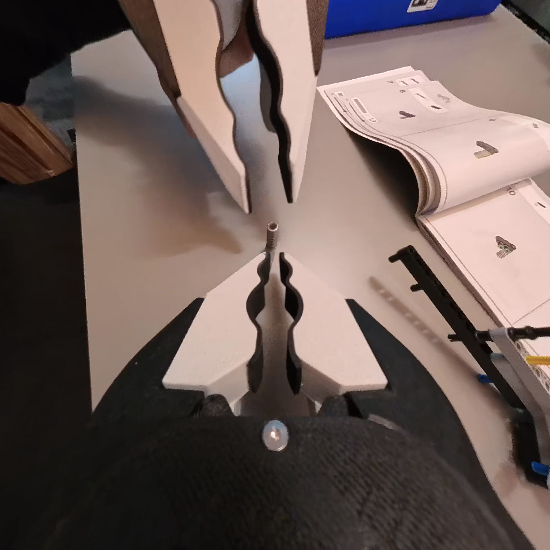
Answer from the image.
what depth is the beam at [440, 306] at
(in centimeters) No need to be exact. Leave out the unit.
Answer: 14
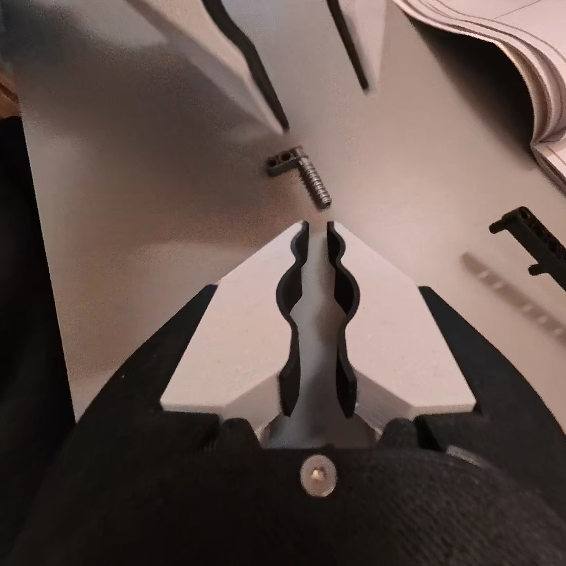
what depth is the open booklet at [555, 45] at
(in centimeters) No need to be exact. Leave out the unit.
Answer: 12
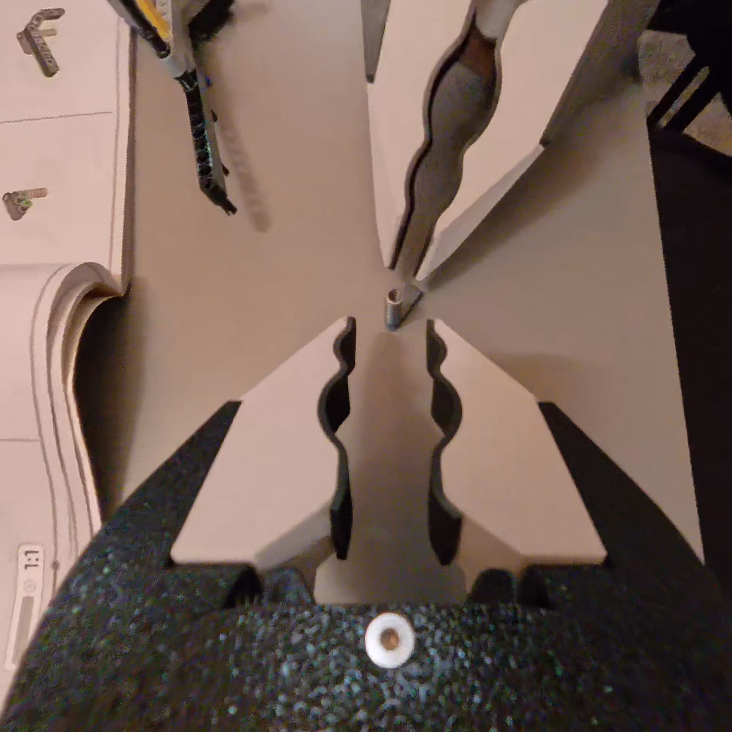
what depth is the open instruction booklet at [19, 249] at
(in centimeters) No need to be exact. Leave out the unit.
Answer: 20
